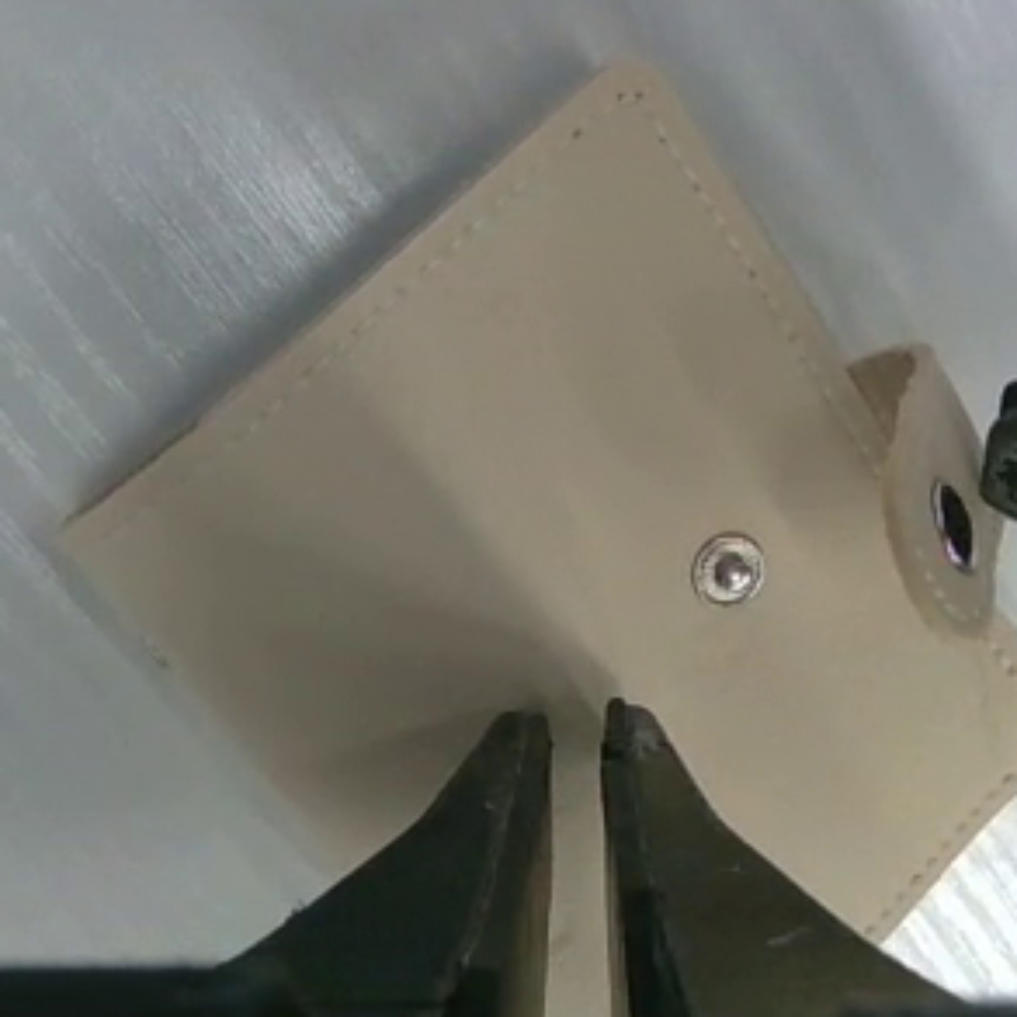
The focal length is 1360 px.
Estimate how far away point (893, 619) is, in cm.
16.1
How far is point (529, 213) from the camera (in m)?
0.139
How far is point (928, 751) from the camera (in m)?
0.168
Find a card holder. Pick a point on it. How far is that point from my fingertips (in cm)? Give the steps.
Where the fingertips would meet: at (574, 743), depth ~ 14.9 cm
Card holder: at (480, 428), depth ~ 14.1 cm
Ahead = object depth - fingertip depth = 14.1 - 14.9 = -0.8 cm
Right of the fingertips ~ -1.0 cm
Down from the fingertips ~ -3.4 cm
Straight-line distance = sqrt(ahead**2 + right**2 + down**2) = sqrt((-0.8)**2 + (-1.0)**2 + (-3.4)**2) = 3.6 cm
